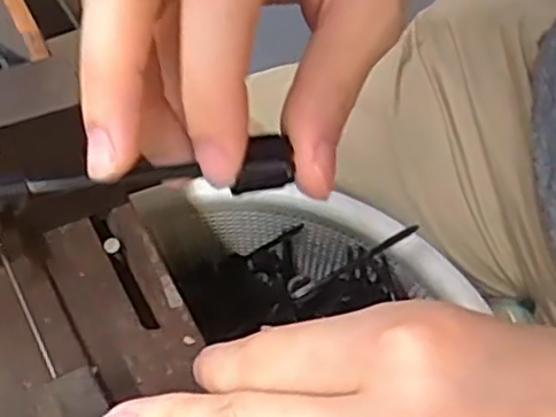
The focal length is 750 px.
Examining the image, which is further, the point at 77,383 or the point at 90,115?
the point at 77,383

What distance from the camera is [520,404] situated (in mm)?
151

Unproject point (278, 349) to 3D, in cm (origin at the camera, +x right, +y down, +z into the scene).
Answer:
(0.0, 3.3, 17.8)

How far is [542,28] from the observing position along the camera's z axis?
445mm

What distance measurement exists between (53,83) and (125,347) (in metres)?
0.09

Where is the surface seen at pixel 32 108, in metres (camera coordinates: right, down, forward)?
(-0.069, -0.028, 0.209)

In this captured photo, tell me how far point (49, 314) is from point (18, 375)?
0.073 ft

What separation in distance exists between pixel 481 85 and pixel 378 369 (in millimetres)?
328

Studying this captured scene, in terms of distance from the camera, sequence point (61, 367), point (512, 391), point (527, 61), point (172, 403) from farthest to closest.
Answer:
point (527, 61), point (61, 367), point (172, 403), point (512, 391)

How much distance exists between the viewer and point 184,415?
0.628 ft

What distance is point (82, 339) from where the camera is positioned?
0.25 metres

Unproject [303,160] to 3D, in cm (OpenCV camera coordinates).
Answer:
(0.6, -1.2, 18.3)

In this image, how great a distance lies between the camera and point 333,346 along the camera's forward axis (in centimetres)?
16.5

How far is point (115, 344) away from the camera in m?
0.26

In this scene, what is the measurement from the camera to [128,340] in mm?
256

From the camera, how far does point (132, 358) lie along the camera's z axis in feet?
0.83

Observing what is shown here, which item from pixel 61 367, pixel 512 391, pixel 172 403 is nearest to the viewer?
pixel 512 391

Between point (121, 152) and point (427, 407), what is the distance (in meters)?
0.08

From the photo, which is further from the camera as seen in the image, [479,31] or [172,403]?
[479,31]

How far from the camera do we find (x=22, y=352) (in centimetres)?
24.6

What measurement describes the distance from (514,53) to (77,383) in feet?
1.07

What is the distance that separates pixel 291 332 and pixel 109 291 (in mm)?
104

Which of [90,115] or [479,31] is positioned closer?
[90,115]
